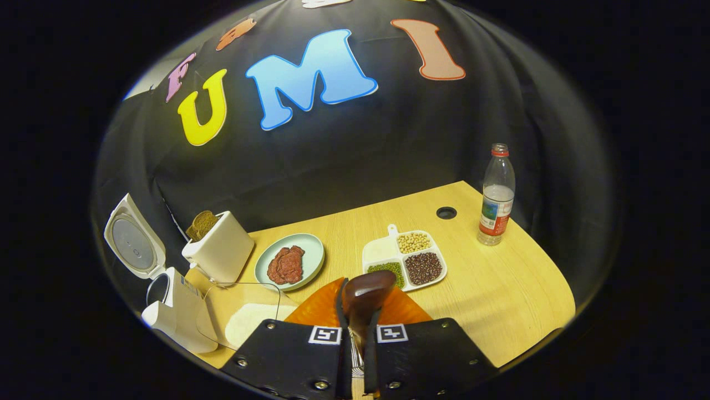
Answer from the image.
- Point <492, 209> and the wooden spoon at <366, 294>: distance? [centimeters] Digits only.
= 28.0
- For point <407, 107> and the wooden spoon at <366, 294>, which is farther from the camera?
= point <407, 107>
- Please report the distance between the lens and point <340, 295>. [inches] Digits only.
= 4.2
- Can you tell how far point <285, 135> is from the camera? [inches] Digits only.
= 16.4
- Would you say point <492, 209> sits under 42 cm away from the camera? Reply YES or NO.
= YES
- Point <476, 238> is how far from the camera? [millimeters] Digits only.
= 310
